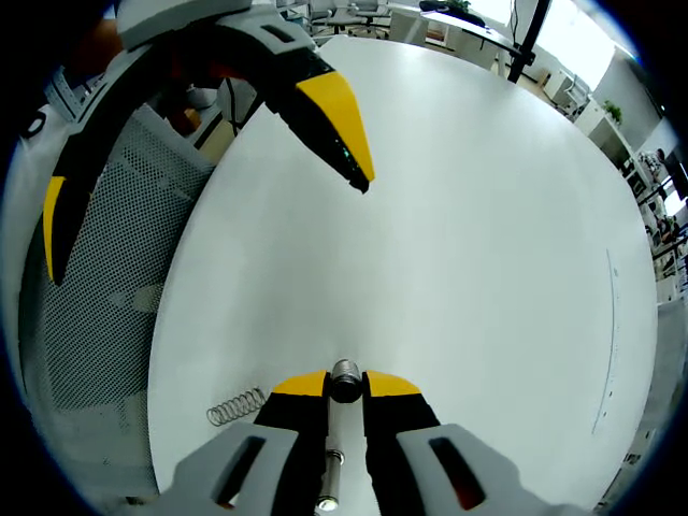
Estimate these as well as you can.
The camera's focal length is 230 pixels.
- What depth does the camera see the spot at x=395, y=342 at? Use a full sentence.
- The distance from the camera to the spot at x=395, y=342 is 15.1cm.
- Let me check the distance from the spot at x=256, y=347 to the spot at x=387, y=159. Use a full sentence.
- The vector from the spot at x=256, y=347 to the spot at x=387, y=159 has a length of 19.9cm.
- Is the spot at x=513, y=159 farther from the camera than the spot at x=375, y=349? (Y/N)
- Y
